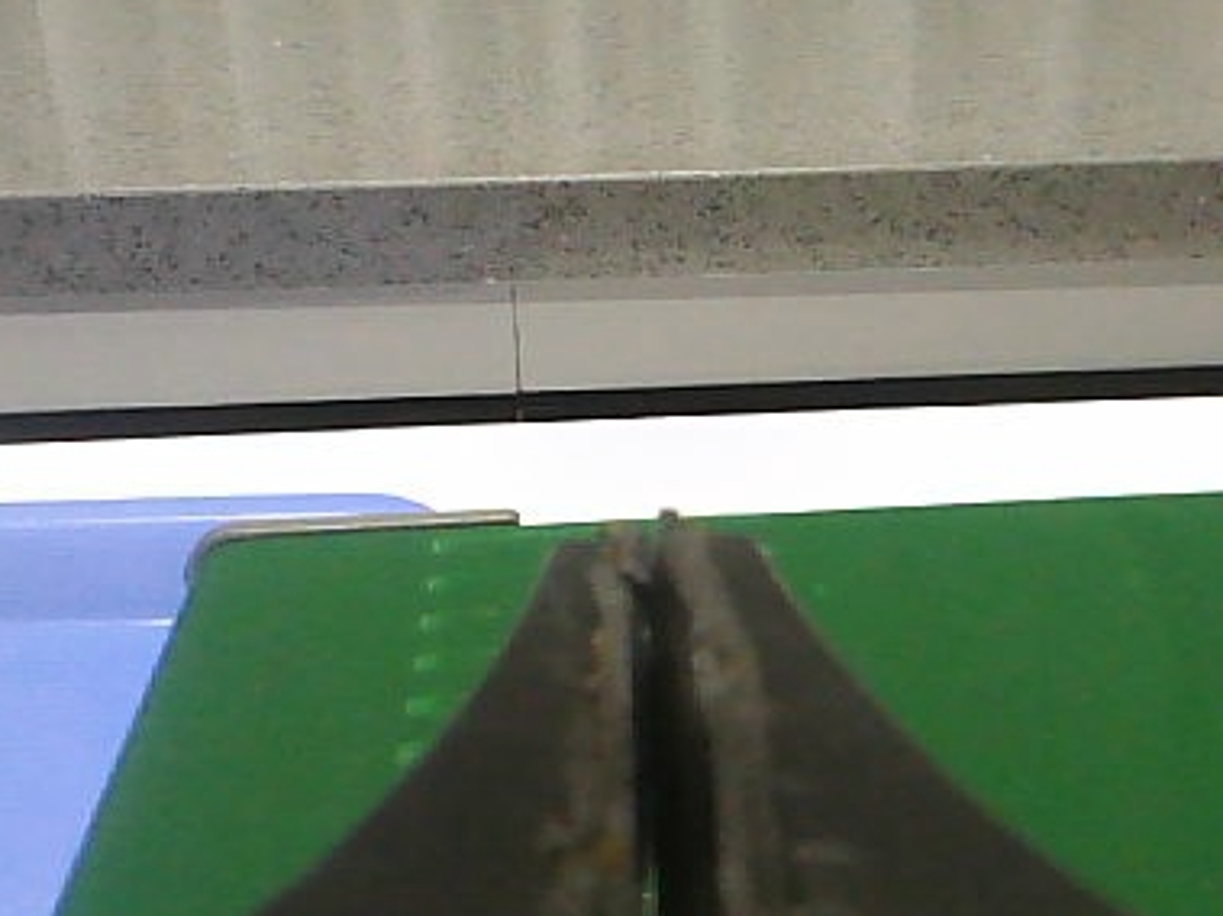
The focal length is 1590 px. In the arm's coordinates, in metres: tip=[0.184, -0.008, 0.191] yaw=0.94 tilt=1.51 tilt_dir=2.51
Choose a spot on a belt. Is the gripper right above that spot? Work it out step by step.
Belt: at (1060, 707)
Going straight down, the gripper lands: below the picture
Gap right in the picture ~ 0.081 m
Gap up in the picture ~ 0.156 m
Picture right, in the arm's axes = (cos(yaw), sin(yaw)) = (cos(0.94), sin(0.94)) = (0.590, 0.808)
Picture up, in the arm's axes = (-sin(yaw), cos(yaw)) = (-0.808, 0.590)
Move = gap right * picture right + gap up * picture up = 0.081 * (0.590, 0.808) + 0.156 * (-0.808, 0.590) = (-0.078, 0.157) m
Goal = tip + move = (0.184, -0.008) + (-0.078, 0.157) = (0.106, 0.149) m
Distance to move = sqrt((-0.078)**2 + 0.157**2) = 0.175 m
Lined up (within 0.02 m)? 0.175 >= 0.02, so no
